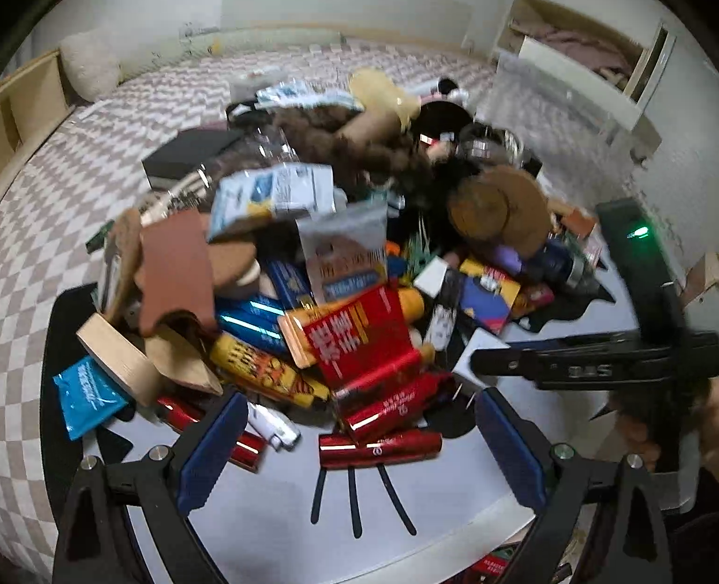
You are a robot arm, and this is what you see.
**Question:** which is deeper point [205, 324] or the red packet at [358, 337]
**Answer:** red packet at [358, 337]

**Question:** Out of point [285, 184] and point [250, 337], which is closer in?
**Answer:** point [250, 337]

**Question:** How far is the white round table at [410, 519] away from the red packet at [358, 337]? Report lengths in centimetres. Number only.
**Answer:** 12.9

